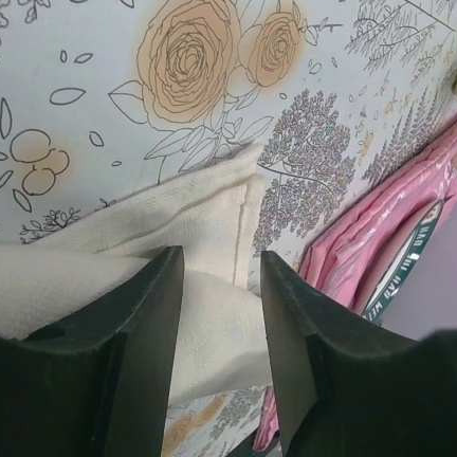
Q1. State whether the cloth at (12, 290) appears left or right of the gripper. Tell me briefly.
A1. The cloth at (12, 290) is positioned to the gripper's left.

